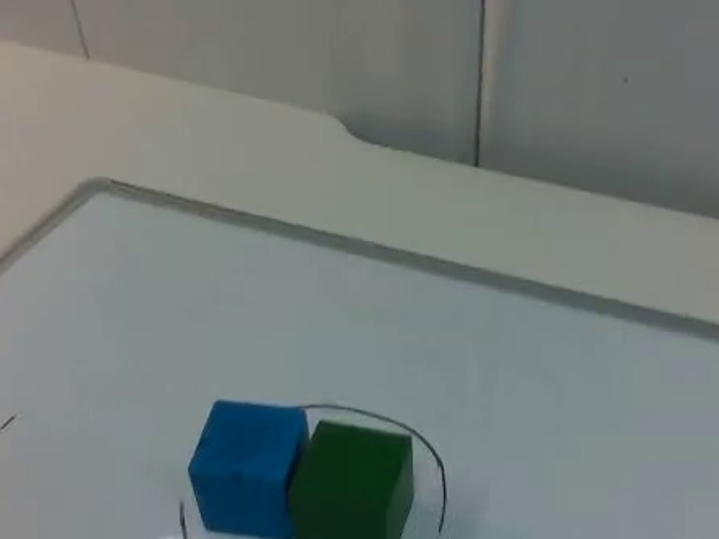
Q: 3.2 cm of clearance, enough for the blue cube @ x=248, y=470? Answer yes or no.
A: no
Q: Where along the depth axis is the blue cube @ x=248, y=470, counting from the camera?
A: 47.0 cm
